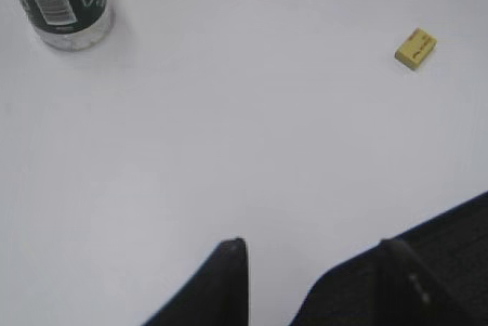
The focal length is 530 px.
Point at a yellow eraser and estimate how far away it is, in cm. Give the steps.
Location: (418, 47)
Opposite edges: (404, 63), (427, 35)
Size in the image = √((427 − 404)² + (63 − 35)²) = 36 px
Real size ≈ 3.2 cm
Distance from the camera = focal length × real size ÷ size in the image = 530 × 3.2 ÷ 36 = 47.1 cm
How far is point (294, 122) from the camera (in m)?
0.418
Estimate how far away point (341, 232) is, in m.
0.382
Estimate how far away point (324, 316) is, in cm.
105.2
